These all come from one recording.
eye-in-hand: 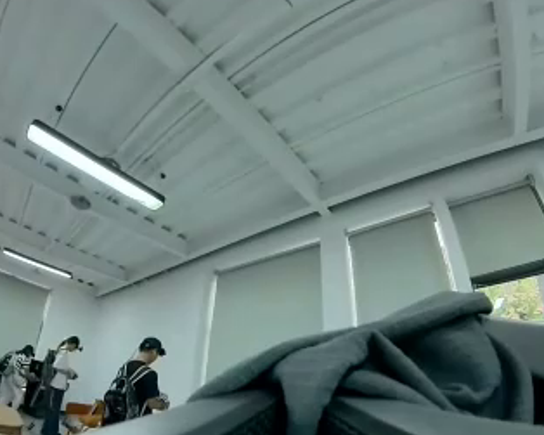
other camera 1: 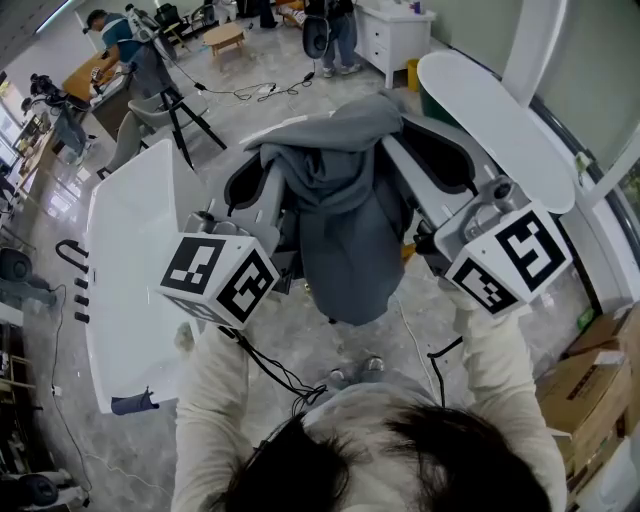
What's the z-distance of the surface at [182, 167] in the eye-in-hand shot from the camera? around 7.5 ft
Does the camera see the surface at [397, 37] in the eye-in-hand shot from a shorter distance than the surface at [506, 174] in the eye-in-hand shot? yes
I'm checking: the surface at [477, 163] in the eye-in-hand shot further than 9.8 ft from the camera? no
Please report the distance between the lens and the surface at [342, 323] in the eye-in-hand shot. around 6.2 ft
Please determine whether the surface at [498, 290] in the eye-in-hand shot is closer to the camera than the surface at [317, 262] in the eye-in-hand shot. yes
